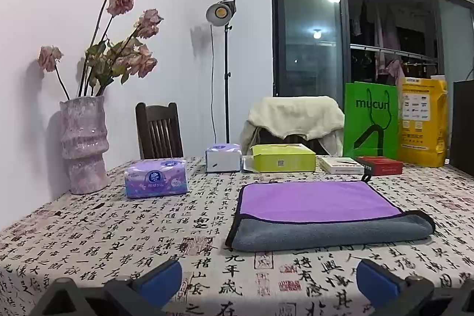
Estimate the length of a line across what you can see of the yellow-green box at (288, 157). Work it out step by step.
True size ≈ 17.3 cm
Edges: (253, 158), (315, 157)
Apparent size = sqrt((315 - 253)^2 + (158 - 157)^2) = 62 px
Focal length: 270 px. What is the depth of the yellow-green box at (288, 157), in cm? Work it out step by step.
Distance from the camera = focal length * true size / apparent size = 270 * 17.3 / 62 = 75.3 cm
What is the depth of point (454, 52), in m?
2.111
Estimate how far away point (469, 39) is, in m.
2.047
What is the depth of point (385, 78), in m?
3.109
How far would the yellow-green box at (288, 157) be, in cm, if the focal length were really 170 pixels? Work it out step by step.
Distance from the camera = focal length * true size / apparent size = 170 * 17.3 / 62 = 47.4 cm
